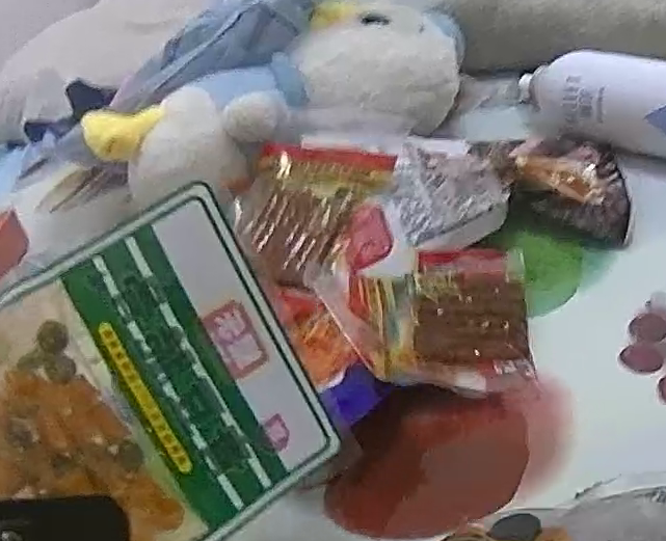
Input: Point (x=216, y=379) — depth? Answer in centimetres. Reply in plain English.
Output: The photo places point (x=216, y=379) at a depth of 23.0 cm.
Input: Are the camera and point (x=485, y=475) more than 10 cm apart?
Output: yep
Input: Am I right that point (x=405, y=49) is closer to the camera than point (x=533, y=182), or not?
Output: nope
